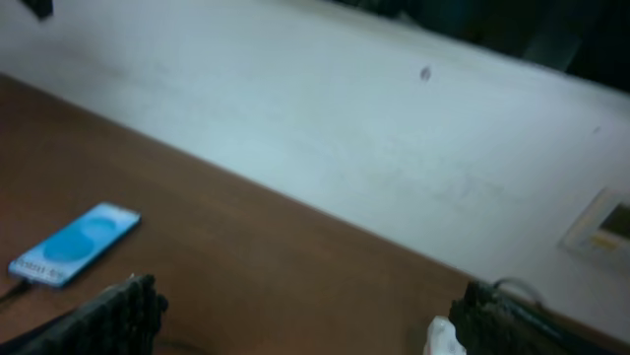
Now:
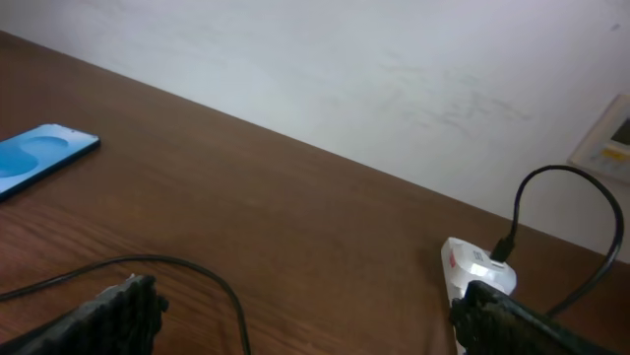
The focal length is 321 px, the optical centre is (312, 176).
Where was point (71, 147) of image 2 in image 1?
[118, 228]
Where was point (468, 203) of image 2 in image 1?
[465, 273]
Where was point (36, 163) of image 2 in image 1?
[93, 246]
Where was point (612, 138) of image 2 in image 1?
[601, 226]
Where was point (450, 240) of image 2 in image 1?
[435, 321]
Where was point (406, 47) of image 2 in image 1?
[405, 135]
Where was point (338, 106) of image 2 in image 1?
[345, 180]
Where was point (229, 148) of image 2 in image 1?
[247, 219]
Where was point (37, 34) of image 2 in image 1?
[95, 105]
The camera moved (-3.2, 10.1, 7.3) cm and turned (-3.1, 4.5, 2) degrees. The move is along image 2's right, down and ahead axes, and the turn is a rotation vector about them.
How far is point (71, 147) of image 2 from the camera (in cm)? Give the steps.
In image 1: (118, 228)
Lens distortion: small
Without the rotation = (118, 228) rotated by (3.1, -4.5, -2) degrees = (85, 220)
Parallax in y = 220 - 147 = 73 px
Pixels from centre = 220 - 176 = 44 px
Depth = (focal length × move down - pixels from centre × move ahead) / parallax = (321 × 10.1 - 44 × 7.3) / 73 = (3242.1 - 321.2) / 73 = 2920.9 / 73 = 40.0 cm
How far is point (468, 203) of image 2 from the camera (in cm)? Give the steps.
In image 1: (465, 273)
Lens distortion: small
Without the rotation = (465, 273) rotated by (3.1, -4.5, -2) degrees = (436, 247)
Parallax in y = 247 - 203 = 44 px
Pixels from centre = 247 - 176 = 71 px
Depth = (focal length × move down - pixels from centre × move ahead) / parallax = (321 × 10.1 - 71 × 7.3) / 44 = (3242.1 - 518.3) / 44 = 2723.8 / 44 = 61.9 cm
